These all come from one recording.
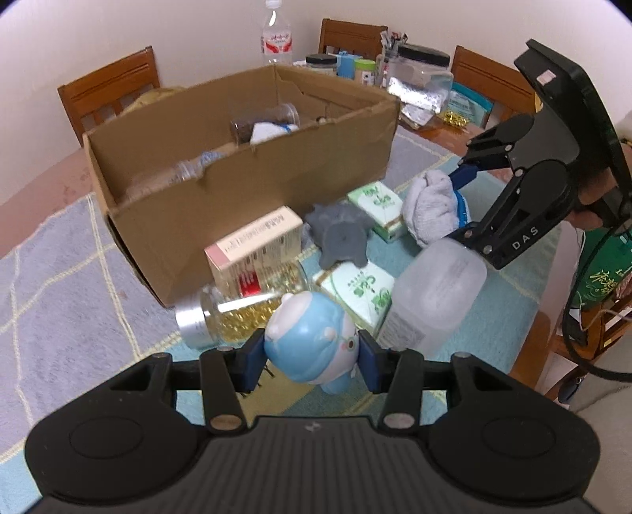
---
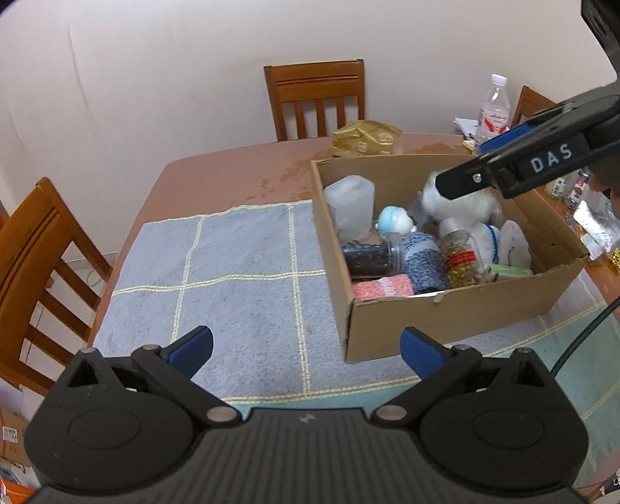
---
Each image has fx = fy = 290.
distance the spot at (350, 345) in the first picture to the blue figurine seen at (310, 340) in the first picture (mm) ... 19
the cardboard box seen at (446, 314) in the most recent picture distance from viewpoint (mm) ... 216
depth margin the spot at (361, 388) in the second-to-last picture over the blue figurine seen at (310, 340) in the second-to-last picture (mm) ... 72
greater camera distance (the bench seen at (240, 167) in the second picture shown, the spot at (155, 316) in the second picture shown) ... bench seen at (240, 167) in the second picture shown
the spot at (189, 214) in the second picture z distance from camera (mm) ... 465
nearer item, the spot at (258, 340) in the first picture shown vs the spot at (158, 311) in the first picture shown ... spot at (258, 340) in the first picture shown
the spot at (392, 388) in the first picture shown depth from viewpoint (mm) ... 75
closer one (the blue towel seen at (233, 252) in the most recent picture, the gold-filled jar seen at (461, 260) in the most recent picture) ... gold-filled jar
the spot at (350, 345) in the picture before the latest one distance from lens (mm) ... 125
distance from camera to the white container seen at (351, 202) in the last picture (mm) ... 330
